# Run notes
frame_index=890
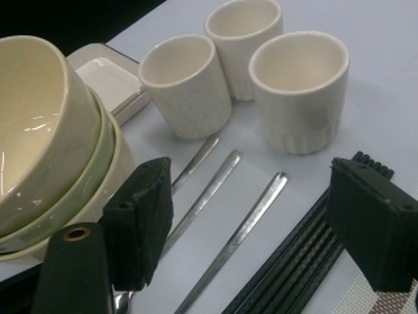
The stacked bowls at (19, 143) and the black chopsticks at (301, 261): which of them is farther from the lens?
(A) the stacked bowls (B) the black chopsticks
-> (A) the stacked bowls
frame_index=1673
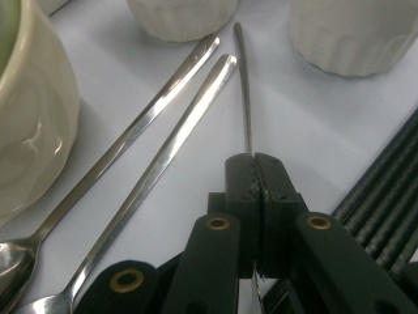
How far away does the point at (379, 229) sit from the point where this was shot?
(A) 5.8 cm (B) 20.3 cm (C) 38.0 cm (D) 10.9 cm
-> (D) 10.9 cm
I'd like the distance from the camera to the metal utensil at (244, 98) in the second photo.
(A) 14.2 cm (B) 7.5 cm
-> (A) 14.2 cm
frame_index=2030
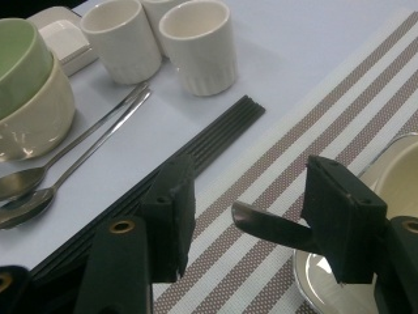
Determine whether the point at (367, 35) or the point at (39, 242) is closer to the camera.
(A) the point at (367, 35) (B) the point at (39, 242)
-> (B) the point at (39, 242)
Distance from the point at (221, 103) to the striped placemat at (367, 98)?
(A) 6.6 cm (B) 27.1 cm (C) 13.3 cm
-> (C) 13.3 cm
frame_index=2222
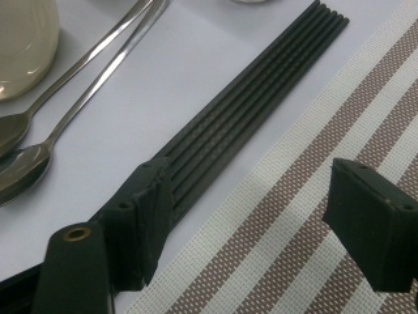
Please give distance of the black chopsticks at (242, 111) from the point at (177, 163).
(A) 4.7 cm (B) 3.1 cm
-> (A) 4.7 cm
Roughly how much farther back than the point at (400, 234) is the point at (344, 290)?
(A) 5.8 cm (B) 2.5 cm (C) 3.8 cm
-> (A) 5.8 cm
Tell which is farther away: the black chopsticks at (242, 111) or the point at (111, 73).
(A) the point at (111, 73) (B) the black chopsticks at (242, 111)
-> (A) the point at (111, 73)
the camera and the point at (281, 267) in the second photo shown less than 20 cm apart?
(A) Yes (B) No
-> (A) Yes
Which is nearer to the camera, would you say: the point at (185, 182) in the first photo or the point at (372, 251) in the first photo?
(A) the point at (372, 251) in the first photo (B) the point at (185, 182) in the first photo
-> (A) the point at (372, 251) in the first photo
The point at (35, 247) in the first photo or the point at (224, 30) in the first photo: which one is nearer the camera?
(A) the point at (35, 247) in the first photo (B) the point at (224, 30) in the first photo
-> (A) the point at (35, 247) in the first photo
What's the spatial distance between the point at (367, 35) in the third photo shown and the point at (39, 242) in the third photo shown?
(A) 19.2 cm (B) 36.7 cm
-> (B) 36.7 cm
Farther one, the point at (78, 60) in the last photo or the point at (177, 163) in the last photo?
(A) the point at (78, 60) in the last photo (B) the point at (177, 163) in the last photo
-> (A) the point at (78, 60) in the last photo
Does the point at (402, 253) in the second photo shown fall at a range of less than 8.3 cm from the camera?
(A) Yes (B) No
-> (B) No
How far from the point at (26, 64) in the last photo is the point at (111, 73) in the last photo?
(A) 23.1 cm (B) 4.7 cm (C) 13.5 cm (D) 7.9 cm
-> (B) 4.7 cm
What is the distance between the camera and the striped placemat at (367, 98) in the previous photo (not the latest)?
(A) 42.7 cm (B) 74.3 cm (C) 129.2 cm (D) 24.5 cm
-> (D) 24.5 cm
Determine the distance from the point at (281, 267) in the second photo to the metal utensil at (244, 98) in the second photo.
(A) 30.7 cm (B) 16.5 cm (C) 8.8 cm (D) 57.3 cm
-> (C) 8.8 cm
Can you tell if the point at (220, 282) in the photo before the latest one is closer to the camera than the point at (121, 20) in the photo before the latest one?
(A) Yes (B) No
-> (A) Yes
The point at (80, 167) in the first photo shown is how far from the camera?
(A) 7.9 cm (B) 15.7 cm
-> (B) 15.7 cm
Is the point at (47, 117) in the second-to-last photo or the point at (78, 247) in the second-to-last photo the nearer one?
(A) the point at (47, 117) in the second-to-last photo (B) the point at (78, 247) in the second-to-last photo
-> (B) the point at (78, 247) in the second-to-last photo
